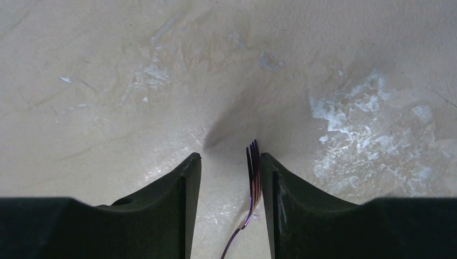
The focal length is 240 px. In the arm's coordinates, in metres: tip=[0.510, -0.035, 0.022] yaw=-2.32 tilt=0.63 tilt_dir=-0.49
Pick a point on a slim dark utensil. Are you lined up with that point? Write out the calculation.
Slim dark utensil: pixel (253, 155)
Spot straight below the gripper: (232, 152)
Error right in the image ≈ 0.014 m
Error up in the image ≈ -0.001 m
Image right, in the arm's axes = (cos(yaw), sin(yaw)) = (cos(-2.32), sin(-2.32)) = (-0.681, -0.732)
Image up, in the arm's axes = (-sin(yaw), cos(yaw)) = (0.732, -0.681)
Move = error right × image right + error up × image up = 0.014 × (-0.681, -0.732) + (-0.001) × (0.732, -0.681) = (-0.010, -0.010) m
Goal = tip + move = (0.510, -0.035) + (-0.010, -0.010) = (0.500, -0.045) m
Distance to move = √((-0.010)² + (-0.010)²) = 0.014 m
Lined up (within 0.02 m)? 0.014 < 0.02, so yes
